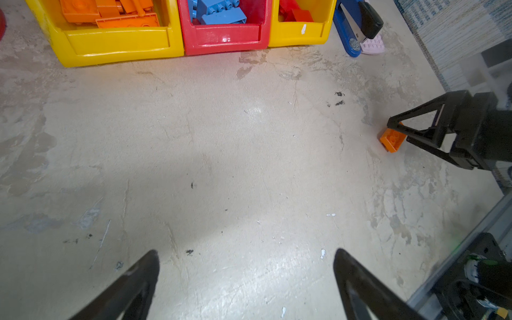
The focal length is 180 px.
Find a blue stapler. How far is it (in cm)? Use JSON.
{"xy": [356, 19], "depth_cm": 34.2}
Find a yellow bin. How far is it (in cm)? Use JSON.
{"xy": [84, 44], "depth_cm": 17.6}
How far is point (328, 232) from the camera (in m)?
0.245
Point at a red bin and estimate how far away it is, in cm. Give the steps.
Pixel: (216, 38)
Endpoints: (181, 27), (270, 27)
Span in pixels = 270 - 181 = 89 px
Physical span ≈ 11.8 cm
Depth = focal length * physical span / span in pixels = 180 * 11.8 / 89 = 23.9 cm
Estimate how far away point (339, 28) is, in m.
0.371
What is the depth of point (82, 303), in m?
0.155
